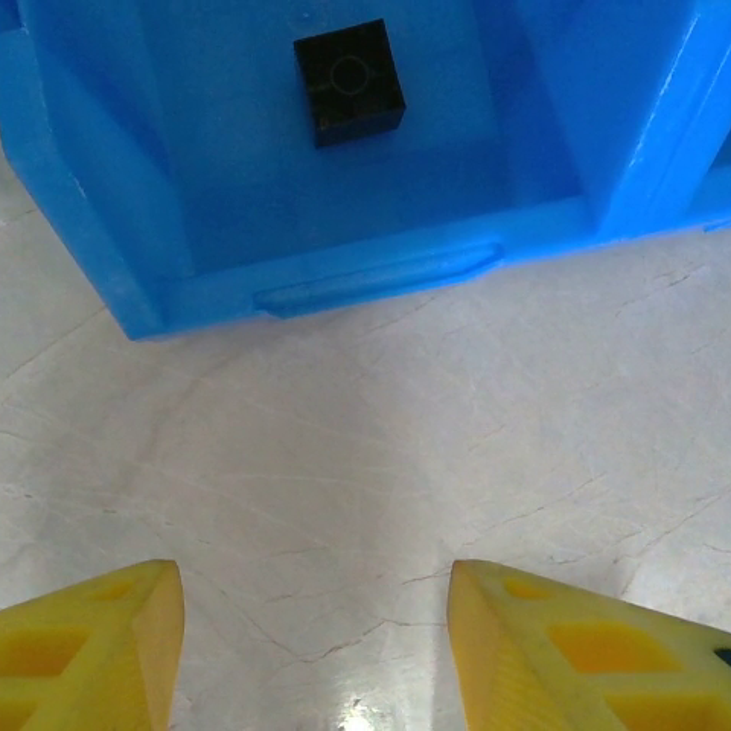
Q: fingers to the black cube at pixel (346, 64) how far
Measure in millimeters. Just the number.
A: 179
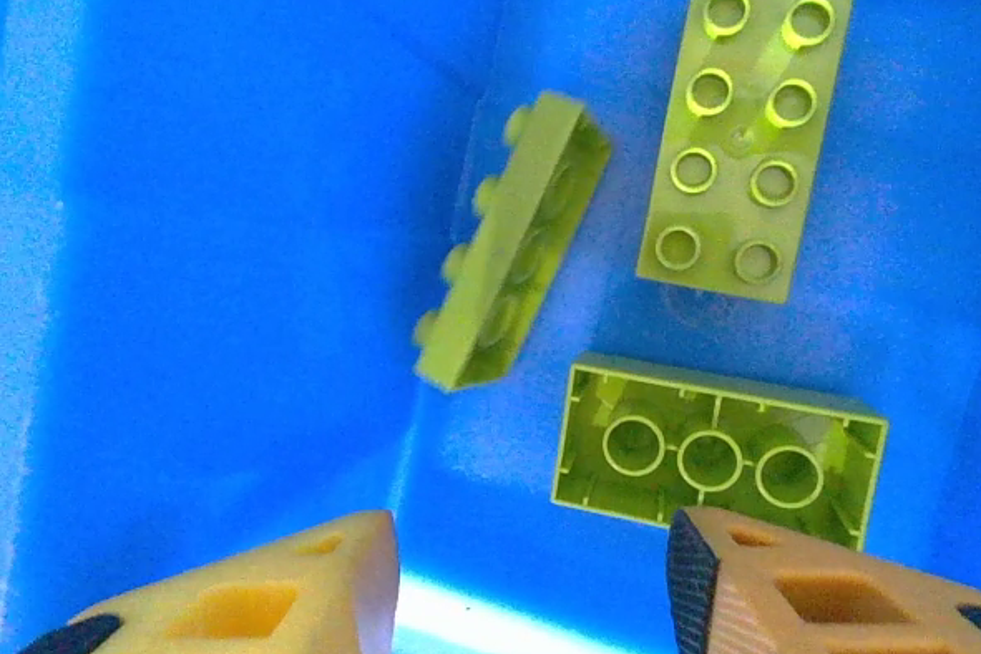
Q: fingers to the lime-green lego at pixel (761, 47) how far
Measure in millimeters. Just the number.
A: 107
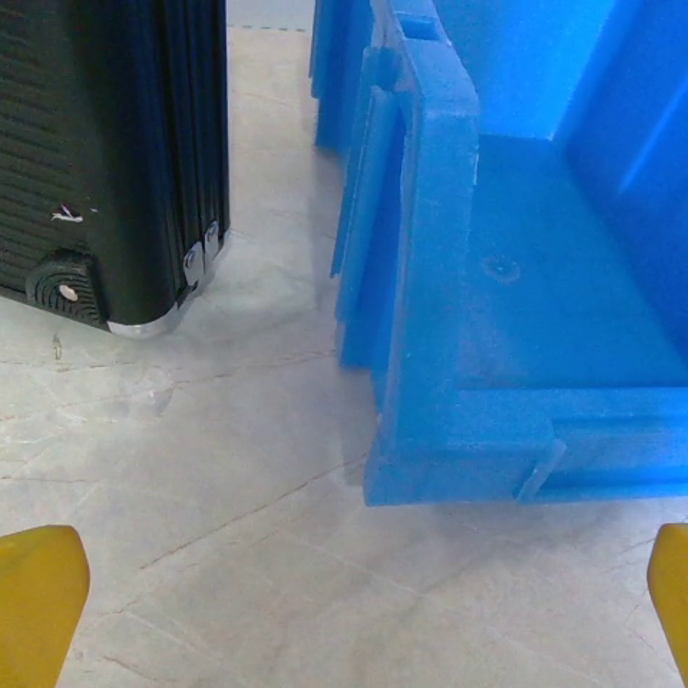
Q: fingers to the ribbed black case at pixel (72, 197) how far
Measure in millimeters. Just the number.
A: 109
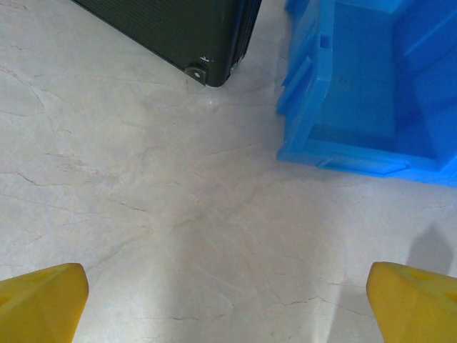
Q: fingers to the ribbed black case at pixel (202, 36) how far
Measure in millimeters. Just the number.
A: 189
